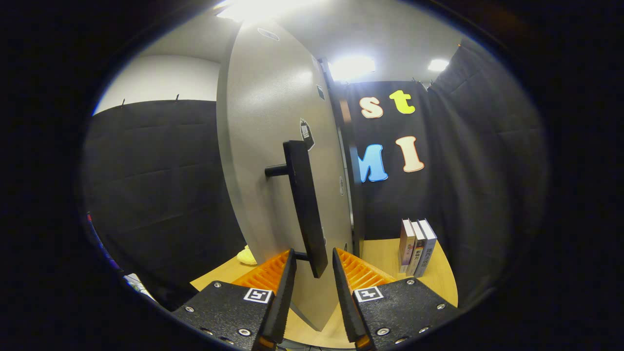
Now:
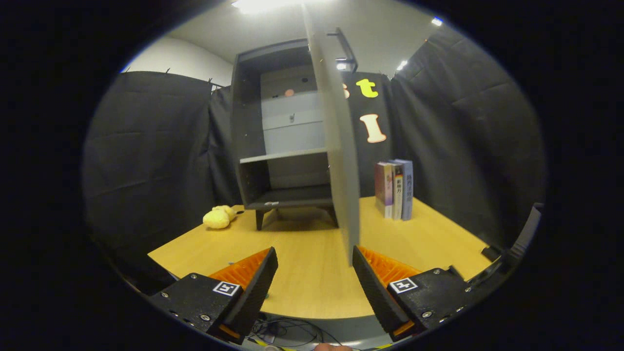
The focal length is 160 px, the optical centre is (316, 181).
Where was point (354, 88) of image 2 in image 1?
[388, 103]
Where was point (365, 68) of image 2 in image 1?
[397, 76]
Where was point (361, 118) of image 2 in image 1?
[397, 141]
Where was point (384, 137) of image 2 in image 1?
[422, 166]
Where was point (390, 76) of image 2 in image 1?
[425, 84]
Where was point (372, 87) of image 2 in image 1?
[408, 101]
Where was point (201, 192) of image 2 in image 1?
[236, 218]
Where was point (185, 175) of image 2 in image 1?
[219, 204]
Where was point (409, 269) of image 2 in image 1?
on the gripper
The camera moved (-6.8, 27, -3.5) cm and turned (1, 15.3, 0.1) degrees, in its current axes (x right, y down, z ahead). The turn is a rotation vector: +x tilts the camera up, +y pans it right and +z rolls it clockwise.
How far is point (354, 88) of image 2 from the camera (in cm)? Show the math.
In image 1: (388, 103)
Lens distortion: too large to triangulate
Depth by eye ~ 104.6 cm
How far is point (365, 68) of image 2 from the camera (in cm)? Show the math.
In image 1: (397, 76)
Lens distortion: too large to triangulate
Depth by eye ~ 109.5 cm
